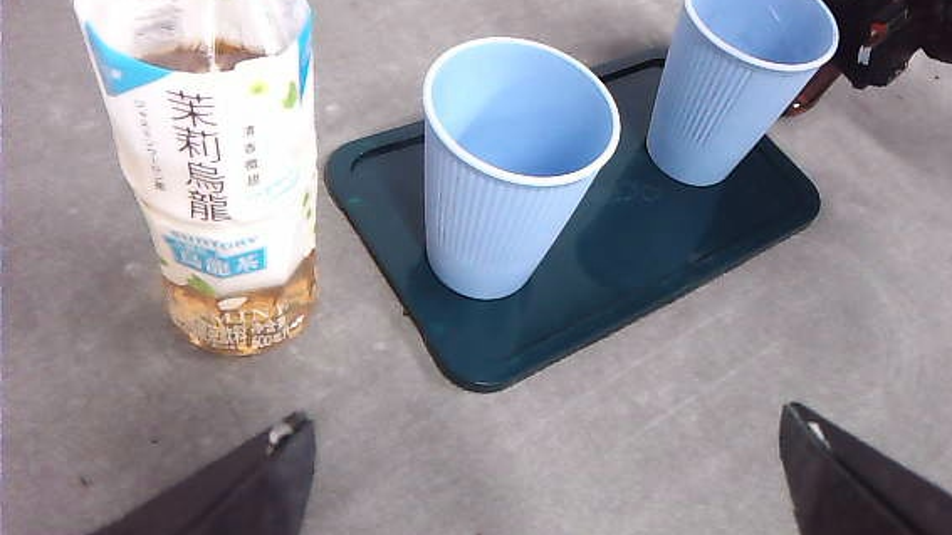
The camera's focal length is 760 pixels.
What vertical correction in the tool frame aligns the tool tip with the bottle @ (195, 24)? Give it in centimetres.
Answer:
up by 5.4
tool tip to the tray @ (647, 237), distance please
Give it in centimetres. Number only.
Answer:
32.0
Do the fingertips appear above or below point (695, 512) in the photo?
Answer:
above
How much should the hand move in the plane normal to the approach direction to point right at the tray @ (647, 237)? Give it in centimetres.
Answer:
right by 5.5, then down by 7.6
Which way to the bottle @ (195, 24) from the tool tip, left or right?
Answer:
left
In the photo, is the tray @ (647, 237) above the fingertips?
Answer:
yes
